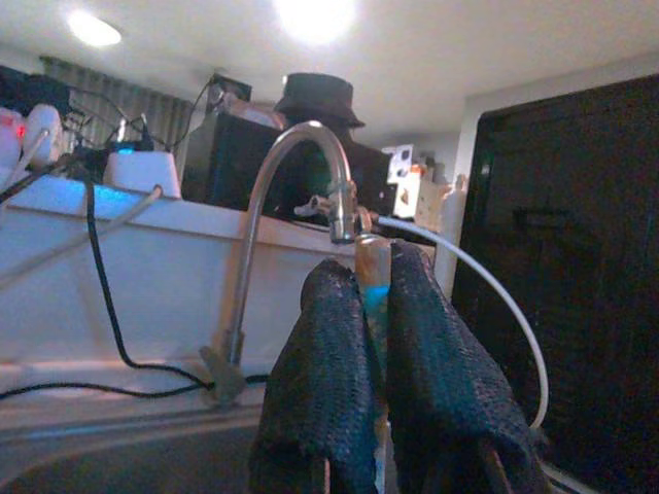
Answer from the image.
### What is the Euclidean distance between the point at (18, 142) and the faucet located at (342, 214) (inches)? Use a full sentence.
The segment joining the point at (18, 142) and the faucet located at (342, 214) has a length of 13.9 inches.

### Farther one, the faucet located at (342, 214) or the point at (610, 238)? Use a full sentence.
Between the faucet located at (342, 214) and the point at (610, 238), the more distant from the lens is the point at (610, 238).

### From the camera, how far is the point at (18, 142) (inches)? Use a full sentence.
The camera depth at the point at (18, 142) is 17.0 inches.

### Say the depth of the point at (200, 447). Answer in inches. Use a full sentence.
The estimated depth of the point at (200, 447) from the camera is 17.6 inches.

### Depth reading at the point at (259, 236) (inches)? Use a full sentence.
The distance from the camera to the point at (259, 236) comes out to 21.7 inches.

